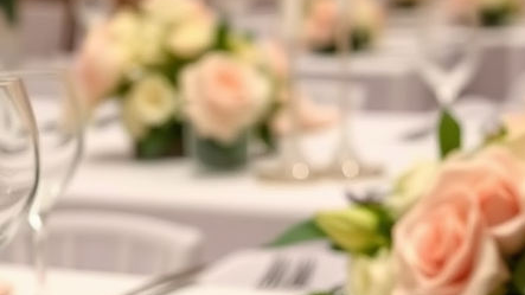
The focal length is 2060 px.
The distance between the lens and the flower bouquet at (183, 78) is 2.88 m.
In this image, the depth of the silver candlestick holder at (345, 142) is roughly 2.89 m.
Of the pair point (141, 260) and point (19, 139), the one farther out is point (141, 260).
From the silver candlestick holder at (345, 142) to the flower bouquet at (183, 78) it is 0.24 m.
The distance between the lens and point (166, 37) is 2.96 m.
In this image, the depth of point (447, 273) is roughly 1.85 m.
